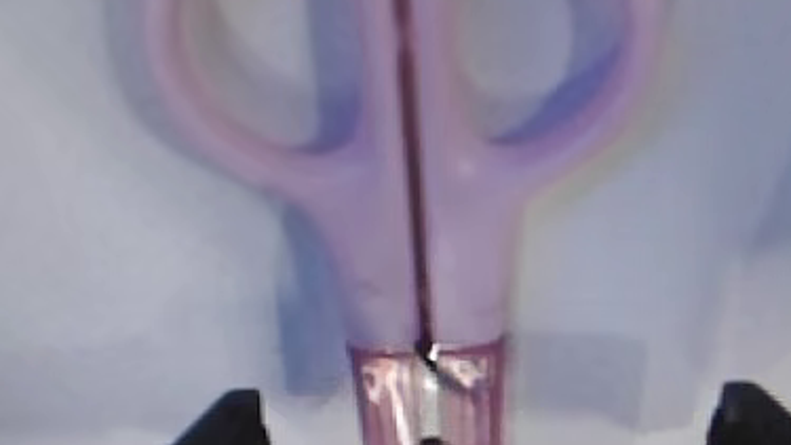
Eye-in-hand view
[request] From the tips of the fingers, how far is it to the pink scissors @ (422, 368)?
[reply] 1.0 cm
